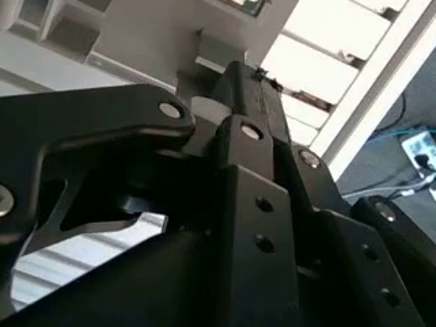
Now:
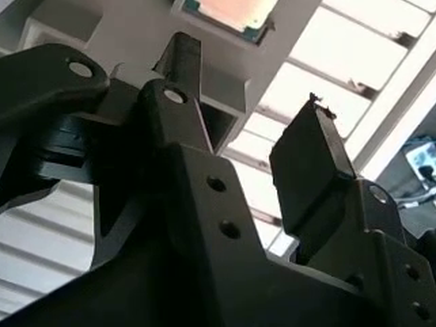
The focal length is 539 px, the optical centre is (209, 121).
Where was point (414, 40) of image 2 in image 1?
[397, 13]
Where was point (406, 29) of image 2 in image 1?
[390, 4]
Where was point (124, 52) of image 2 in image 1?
[137, 23]
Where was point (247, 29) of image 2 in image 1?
[247, 2]
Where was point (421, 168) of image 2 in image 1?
[417, 157]
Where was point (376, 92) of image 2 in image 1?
[363, 62]
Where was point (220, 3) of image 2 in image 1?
out of view
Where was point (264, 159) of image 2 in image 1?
hidden
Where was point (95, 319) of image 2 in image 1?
on the gripper
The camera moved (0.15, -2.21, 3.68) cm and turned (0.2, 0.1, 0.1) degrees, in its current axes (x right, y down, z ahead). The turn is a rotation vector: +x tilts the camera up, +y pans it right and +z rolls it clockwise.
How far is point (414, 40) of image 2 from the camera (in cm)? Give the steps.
Same point in image 1: (397, 13)
Lens distortion: small
Without the rotation = (397, 13) rotated by (-0.2, -0.1, -0.1) degrees = (396, 15)
Shift in y = 15 - 40 = -25 px
Pixels from centre = 15 - 121 = -106 px
Depth = (focal length · move down - pixels from centre · move ahead) / shift = (539 · (-2.21) - (-106) · 3.68) / (-25) = (-1191.19 - (-390.08)) / (-25) = -801.11 / (-25) = 32.0 cm
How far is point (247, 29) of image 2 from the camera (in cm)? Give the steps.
Same point in image 1: (247, 2)
Lens distortion: small
Without the rotation = (247, 2) rotated by (-0.2, -0.1, -0.1) degrees = (246, 4)
Shift in y = 4 - 29 = -25 px
Pixels from centre = 4 - 121 = -117 px
Depth = (focal length · move down - pixels from centre · move ahead) / shift = (539 · (-2.21) - (-117) · 3.68) / (-25) = (-1191.19 - (-430.56)) / (-25) = -760.63 / (-25) = 30.4 cm
